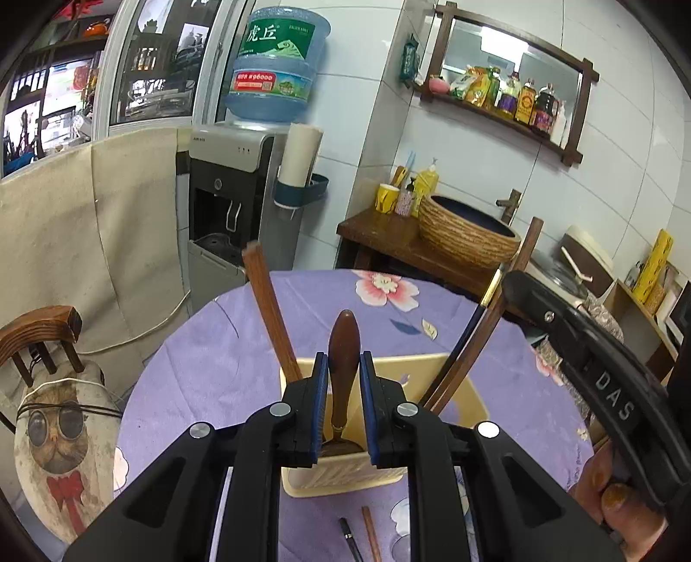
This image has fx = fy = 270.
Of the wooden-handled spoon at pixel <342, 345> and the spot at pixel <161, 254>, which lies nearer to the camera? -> wooden-handled spoon at pixel <342, 345>
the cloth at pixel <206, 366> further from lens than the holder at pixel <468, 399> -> yes
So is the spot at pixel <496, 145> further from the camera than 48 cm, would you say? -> yes
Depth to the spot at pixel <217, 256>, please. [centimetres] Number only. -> 80.5
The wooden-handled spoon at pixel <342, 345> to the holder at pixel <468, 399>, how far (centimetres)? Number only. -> 13.5
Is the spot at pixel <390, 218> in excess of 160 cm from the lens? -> no
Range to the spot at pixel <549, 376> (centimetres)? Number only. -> 42.7
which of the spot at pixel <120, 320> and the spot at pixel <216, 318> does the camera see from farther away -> spot at pixel <120, 320>
